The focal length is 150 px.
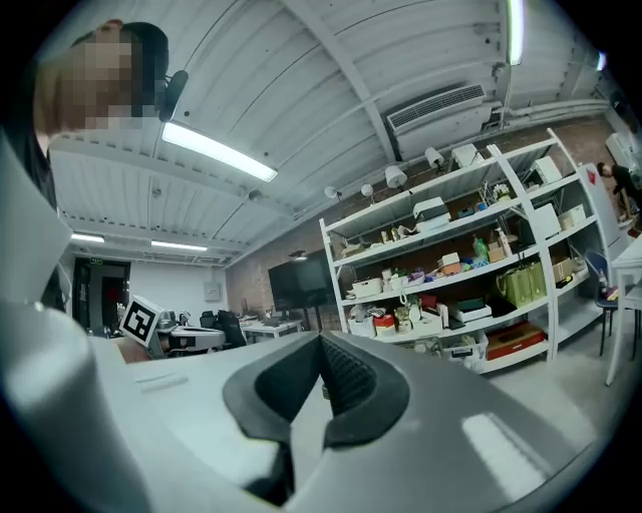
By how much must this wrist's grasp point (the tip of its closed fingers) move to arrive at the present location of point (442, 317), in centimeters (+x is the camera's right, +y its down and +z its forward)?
(97.4, 43.2, 86.0)

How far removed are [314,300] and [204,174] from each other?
2.17 m

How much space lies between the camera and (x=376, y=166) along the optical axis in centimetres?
213.3

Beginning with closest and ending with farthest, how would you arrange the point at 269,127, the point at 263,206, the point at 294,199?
the point at 269,127 < the point at 263,206 < the point at 294,199

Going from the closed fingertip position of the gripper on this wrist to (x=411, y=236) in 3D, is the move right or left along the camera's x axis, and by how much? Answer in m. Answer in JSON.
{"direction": "right", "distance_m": 0.774}

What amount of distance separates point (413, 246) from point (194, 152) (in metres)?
2.77

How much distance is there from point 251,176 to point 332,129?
1.24 metres

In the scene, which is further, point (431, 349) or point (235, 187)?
point (235, 187)

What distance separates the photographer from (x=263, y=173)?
4.841 feet

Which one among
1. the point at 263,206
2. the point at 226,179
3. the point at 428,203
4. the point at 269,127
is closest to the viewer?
the point at 428,203

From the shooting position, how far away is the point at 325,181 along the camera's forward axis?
7.638 feet

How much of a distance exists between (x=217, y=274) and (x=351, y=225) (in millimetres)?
4632

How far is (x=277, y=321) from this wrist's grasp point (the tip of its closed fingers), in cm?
255.1

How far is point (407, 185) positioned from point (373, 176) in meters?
0.48

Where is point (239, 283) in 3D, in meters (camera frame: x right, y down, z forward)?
(-2.325, 0.764, 3.969)

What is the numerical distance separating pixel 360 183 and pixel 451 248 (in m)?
1.50

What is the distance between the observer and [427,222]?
1.08 metres

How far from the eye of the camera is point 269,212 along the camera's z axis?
9.388 ft

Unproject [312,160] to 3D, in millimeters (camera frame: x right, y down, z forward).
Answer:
(-117, -1294, 1852)

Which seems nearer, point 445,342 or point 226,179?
point 445,342

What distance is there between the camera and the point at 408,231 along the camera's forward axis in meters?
1.34

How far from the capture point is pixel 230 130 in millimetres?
1144

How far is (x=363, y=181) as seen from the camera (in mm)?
2039

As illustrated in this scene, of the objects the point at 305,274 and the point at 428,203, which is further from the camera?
the point at 305,274

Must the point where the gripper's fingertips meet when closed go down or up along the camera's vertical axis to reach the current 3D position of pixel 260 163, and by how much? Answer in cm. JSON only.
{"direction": "up", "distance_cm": 99.7}

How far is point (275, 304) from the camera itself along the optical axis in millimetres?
2240

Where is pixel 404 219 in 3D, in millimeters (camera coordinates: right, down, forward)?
(1051, -457, 1740)
